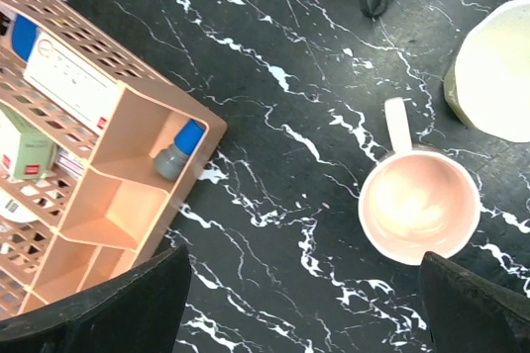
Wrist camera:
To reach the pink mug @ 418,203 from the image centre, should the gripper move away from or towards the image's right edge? towards
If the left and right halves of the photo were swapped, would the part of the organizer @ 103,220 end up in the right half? yes
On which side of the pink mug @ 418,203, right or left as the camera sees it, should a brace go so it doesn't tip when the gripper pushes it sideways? right
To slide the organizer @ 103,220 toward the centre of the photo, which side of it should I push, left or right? left
